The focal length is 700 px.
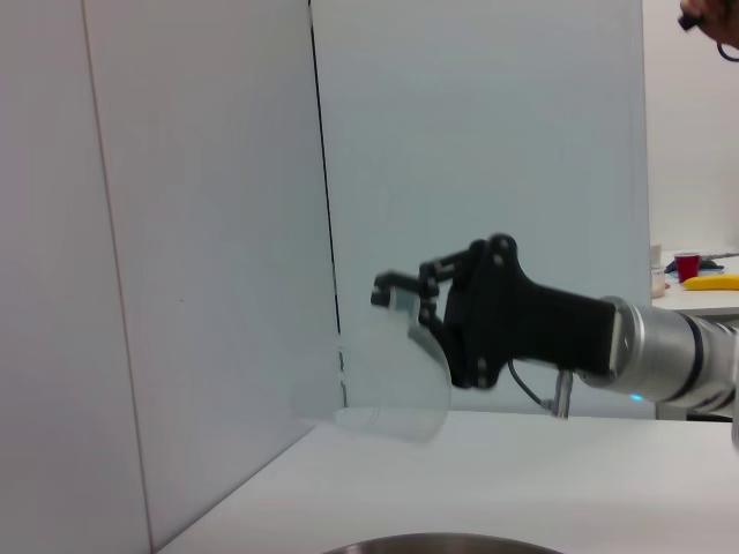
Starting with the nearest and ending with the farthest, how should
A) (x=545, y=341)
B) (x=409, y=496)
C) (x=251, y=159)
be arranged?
(x=545, y=341)
(x=409, y=496)
(x=251, y=159)

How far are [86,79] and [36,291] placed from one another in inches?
6.76

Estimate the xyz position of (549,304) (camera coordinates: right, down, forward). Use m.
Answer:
(0.124, 0.016, 0.466)

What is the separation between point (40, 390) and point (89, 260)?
0.350 ft

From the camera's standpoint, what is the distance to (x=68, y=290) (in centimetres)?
53.8

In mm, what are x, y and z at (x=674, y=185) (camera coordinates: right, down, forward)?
(1114, -337, 2525)

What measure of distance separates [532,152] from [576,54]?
0.383 feet

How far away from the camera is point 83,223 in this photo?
1.809 feet

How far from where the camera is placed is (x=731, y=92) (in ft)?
7.926

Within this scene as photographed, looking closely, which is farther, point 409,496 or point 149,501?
point 409,496

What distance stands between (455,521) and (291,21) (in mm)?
598

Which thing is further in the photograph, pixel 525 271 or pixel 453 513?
pixel 525 271

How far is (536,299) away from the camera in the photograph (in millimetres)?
465

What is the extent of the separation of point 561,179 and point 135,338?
512mm

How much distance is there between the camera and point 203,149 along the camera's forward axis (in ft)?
2.269

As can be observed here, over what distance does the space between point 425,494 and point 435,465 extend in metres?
0.072

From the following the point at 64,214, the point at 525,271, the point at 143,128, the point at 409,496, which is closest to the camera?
the point at 64,214

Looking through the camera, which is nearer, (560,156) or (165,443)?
(165,443)

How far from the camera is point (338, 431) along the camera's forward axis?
89.2cm

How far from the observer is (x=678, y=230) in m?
2.550

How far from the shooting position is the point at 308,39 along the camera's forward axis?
2.943ft

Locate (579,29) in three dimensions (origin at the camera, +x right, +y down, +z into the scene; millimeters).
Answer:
(243, -281, 794)

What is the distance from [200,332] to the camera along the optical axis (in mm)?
687
